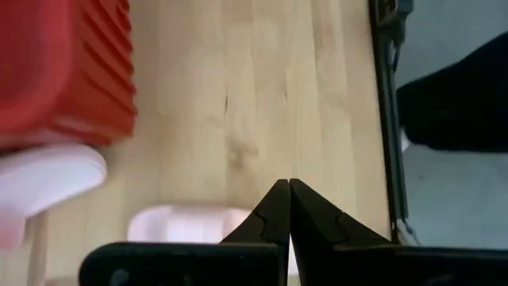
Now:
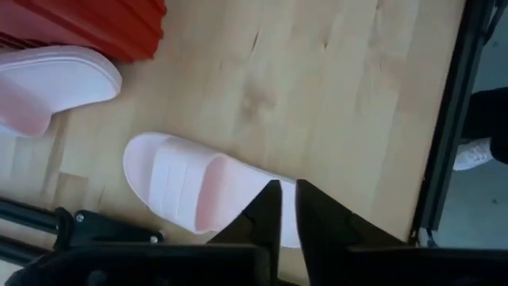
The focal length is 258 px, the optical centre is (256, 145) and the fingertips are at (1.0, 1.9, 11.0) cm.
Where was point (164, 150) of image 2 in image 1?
[175, 220]
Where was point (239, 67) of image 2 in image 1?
[217, 127]
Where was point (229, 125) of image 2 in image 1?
[222, 179]
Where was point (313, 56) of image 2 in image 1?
[278, 106]
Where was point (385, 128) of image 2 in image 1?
[348, 151]
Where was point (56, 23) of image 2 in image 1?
[53, 131]
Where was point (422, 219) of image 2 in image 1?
[396, 213]
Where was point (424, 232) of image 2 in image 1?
[400, 222]
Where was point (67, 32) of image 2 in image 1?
[58, 135]
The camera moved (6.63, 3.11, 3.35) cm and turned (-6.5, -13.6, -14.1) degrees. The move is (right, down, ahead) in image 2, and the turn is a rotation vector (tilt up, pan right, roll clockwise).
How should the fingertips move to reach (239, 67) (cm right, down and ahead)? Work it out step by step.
Match in image 1: (217, 127)
Lens distortion: small
With the camera's turn undone = (217, 127) rotated by (6.5, 13.6, 14.1) degrees = (287, 96)
Parallax in x = 287 − 239 = 48 px
Pixels from centre = 287 − 256 = 31 px
Depth = (focal length × move right − pixels from centre × move ahead) ÷ parallax = (258 × 6.63 − 31 × 3.35) ÷ 48 = (1710.54 − 103.85) ÷ 48 = 1606.69 ÷ 48 = 33.5 cm
Right of the camera = (x − centre x) × depth ÷ focal length = (239 − 256) × 33.5 ÷ 258 = -2.2 cm
Down from the camera = (y − centre y) × depth ÷ focal length = (67 − 145) × 33.5 ÷ 258 = -10.1 cm
From the fingertips = (right, down, depth) − fingertips = (-2.2, -10.1, 33.5) − (1.0, 1.9, 11.0) = (-3.2, -12.0, 22.5) cm
Between the fingers? no
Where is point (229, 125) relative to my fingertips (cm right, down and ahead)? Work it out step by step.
Match in image 1: (222, 179)
Lens distortion: small
With the camera's turn undone = (222, 179) rotated by (6.5, 13.6, 14.1) degrees = (279, 148)
Parallax in x = 279 − 229 = 50 px
Pixels from centre = 279 − 256 = 23 px
Depth = (focal length × move right − pixels from centre × move ahead) ÷ parallax = (258 × 6.63 − 23 × 3.35) ÷ 50 = (1710.54 − 77.05) ÷ 50 = 1633.49 ÷ 50 = 32.7 cm
Right of the camera = (x − centre x) × depth ÷ focal length = (229 − 256) × 32.7 ÷ 258 = -3.4 cm
Down from the camera = (y − centre y) × depth ÷ focal length = (125 − 145) × 32.7 ÷ 258 = -2.5 cm
From the fingertips = (right, down, depth) − fingertips = (-3.4, -2.5, 32.7) − (1.0, 1.9, 11.0) = (-4.4, -4.4, 21.7) cm
Between the fingers? no
